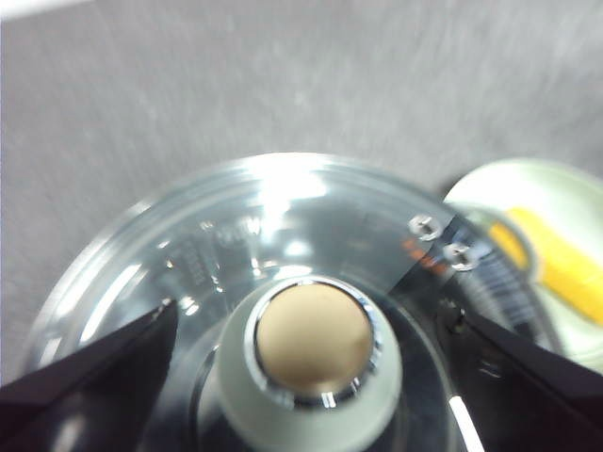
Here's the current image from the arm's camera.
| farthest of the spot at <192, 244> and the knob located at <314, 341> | the spot at <192, 244> |
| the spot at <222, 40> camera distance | 52.3 centimetres |
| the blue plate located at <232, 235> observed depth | not in this picture |
